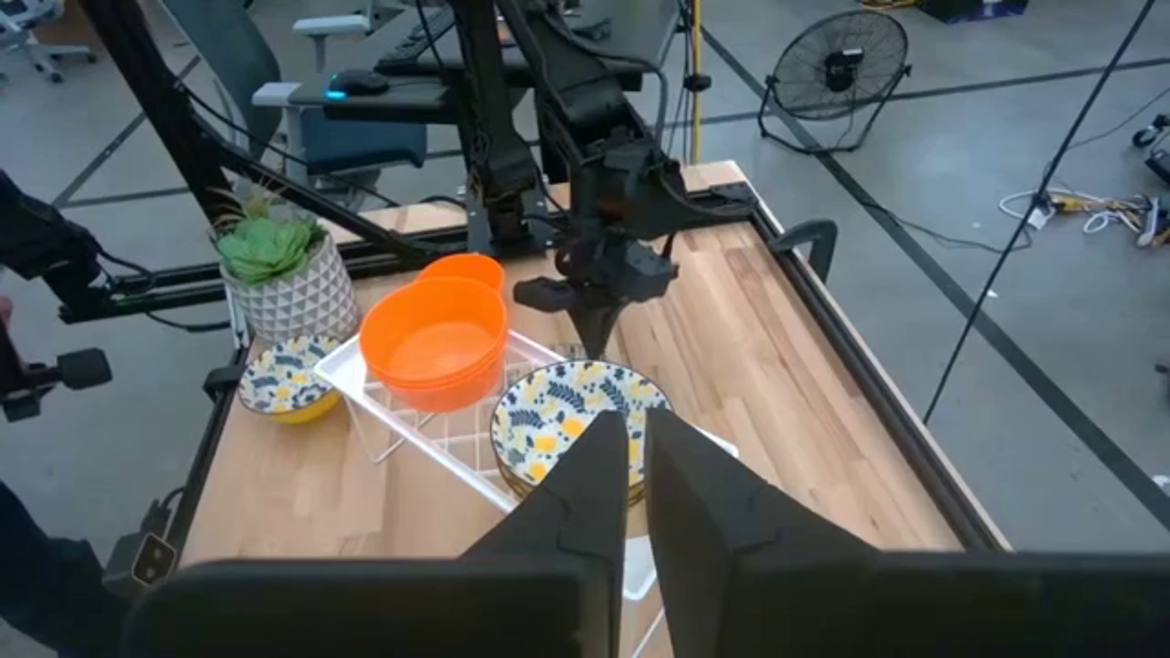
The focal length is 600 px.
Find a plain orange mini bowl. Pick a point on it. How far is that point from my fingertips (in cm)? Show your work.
Where the fingertips would meet: pixel (636, 434), depth ≈ 10.9 cm
Plain orange mini bowl: pixel (432, 339), depth ≈ 52.4 cm
Forward = object depth − fingertip depth = 52.4 − 10.9 = 41.5 cm
Right of the fingertips ≈ -14.0 cm
Down from the fingertips ≈ -1.3 cm
Total distance = √(forward² + right² + down²) = √(41.5² + (-14.0)² + (-1.3)²) = 43.8 cm
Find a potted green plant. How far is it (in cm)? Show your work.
Position in the image: (282, 267)
Opposite edges: (248, 199), (315, 334)
Apparent span = √((315 − 248)² + (334 − 199)²) = 151 px
Physical span ≈ 17.5 cm
Distance = focal length × physical span / apparent span = 600 × 17.5 / 151 = 69.5 cm
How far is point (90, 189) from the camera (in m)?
2.92
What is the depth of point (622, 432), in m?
0.09
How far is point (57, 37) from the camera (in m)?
3.94
